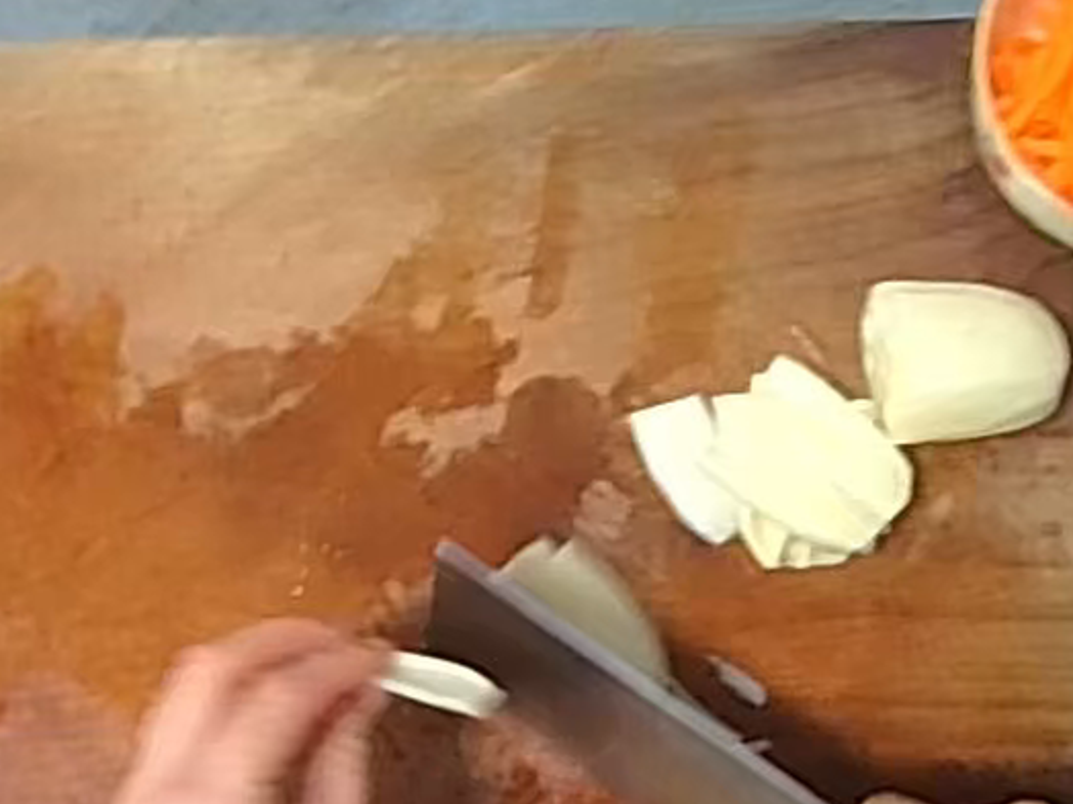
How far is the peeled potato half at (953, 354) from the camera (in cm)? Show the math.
Endpoints: (861, 360), (1072, 360)
True span ≈ 6.9 cm
Apparent span = 1072 - 861 = 211 px
Focal length ≈ 1500 px
Distance from the camera = focal length × true span / apparent span = 1500 × 6.9 / 211 = 49.1 cm
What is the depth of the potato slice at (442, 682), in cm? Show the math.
Endpoints: (385, 668), (504, 703)
True span ≈ 3.5 cm
Apparent span = √((504 - 385)² + (703 - 668)²) = 124 px
Distance from the camera = focal length × true span / apparent span = 1500 × 3.5 / 124 = 42.3 cm
